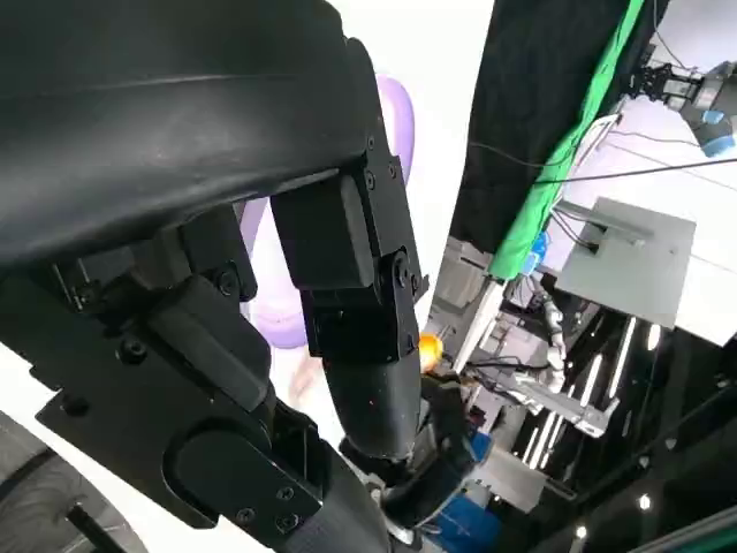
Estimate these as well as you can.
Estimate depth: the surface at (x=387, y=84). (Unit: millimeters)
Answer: Its depth is about 347 mm.
